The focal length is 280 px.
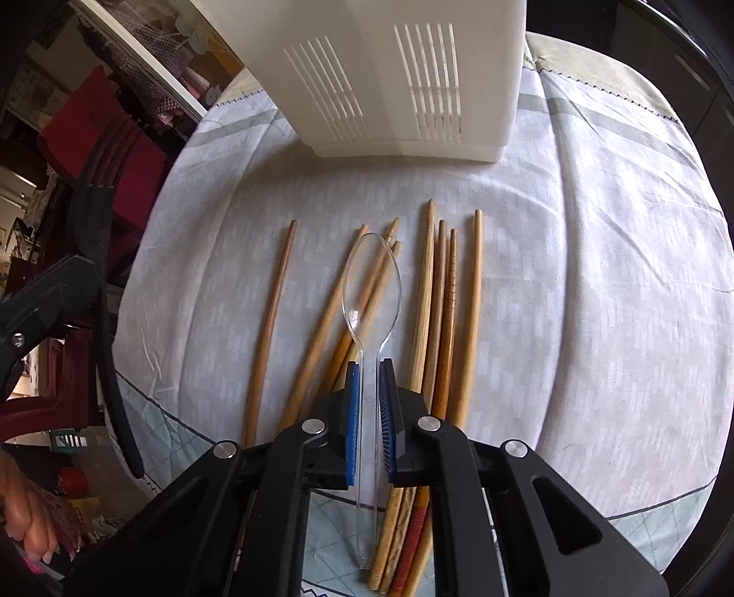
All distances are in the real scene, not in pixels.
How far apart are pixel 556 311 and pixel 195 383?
0.791ft

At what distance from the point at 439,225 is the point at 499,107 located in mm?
75

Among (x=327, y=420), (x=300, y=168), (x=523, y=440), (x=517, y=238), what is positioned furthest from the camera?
(x=300, y=168)

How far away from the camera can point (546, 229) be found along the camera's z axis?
0.133 meters

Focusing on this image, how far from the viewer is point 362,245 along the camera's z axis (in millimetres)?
162

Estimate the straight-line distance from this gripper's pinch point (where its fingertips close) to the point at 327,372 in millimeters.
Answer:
30

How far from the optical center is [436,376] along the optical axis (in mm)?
134

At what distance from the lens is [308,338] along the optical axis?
0.525 feet

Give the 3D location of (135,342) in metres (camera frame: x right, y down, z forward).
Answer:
(-0.231, 0.039, 0.214)

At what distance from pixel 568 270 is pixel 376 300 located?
11.0cm

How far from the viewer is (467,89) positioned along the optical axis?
0.319 feet

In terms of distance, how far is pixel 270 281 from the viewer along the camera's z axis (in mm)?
176

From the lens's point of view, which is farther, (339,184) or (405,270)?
(339,184)

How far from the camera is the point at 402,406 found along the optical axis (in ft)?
0.297

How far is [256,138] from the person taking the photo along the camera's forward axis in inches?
8.57

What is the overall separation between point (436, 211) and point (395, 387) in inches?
4.11

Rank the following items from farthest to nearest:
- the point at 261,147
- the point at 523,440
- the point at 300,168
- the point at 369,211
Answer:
the point at 261,147, the point at 300,168, the point at 369,211, the point at 523,440

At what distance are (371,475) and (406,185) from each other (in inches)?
6.68

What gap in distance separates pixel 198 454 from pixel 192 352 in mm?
81

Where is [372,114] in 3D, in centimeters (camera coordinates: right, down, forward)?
(0.4, -10.4, 13.1)

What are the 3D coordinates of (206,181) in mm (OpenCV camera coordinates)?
(-153, -118, 225)

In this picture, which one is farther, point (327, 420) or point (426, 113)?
point (426, 113)

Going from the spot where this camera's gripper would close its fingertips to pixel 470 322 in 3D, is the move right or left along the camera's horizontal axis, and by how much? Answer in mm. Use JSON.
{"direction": "right", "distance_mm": 52}

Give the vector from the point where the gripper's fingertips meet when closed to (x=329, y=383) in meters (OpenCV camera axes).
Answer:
(-0.020, 0.007, 0.019)

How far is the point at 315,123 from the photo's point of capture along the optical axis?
146mm

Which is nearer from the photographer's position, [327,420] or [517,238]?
[327,420]

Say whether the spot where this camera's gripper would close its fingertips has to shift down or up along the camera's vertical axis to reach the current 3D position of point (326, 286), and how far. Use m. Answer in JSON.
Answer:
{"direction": "up", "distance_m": 0.046}
